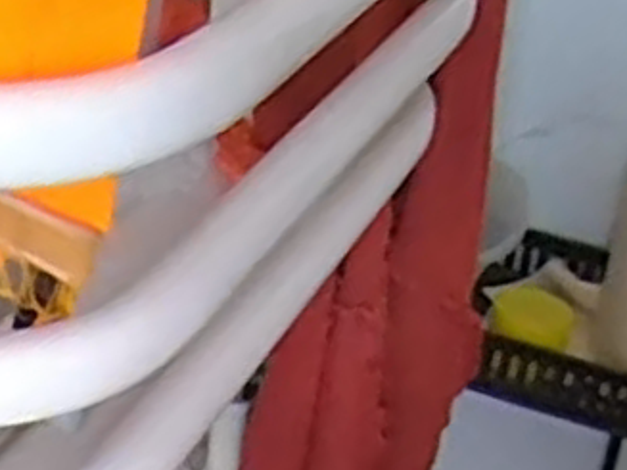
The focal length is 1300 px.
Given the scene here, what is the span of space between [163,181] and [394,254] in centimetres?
13.1

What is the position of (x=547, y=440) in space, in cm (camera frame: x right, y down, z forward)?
(18.0, 15.8, 100.4)

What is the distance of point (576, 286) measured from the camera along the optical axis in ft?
3.019

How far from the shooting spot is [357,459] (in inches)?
27.13

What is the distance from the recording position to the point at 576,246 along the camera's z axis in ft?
3.057

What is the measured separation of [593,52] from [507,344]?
34.0 centimetres

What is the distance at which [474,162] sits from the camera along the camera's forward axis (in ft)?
2.166

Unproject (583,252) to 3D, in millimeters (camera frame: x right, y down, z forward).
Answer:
(193, 12, 932)

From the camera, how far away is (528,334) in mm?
852

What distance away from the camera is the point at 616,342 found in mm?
859

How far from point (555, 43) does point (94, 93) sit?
2.735ft

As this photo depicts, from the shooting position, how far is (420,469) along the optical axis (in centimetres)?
72.9

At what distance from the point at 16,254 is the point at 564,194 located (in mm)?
688

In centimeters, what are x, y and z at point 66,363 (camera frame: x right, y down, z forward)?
(-6.3, 3.3, 33.0)

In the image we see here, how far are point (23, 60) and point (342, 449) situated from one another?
43.8 centimetres

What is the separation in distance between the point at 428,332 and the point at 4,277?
15.79 inches

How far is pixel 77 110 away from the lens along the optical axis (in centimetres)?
29.8

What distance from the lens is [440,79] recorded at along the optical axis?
606 millimetres
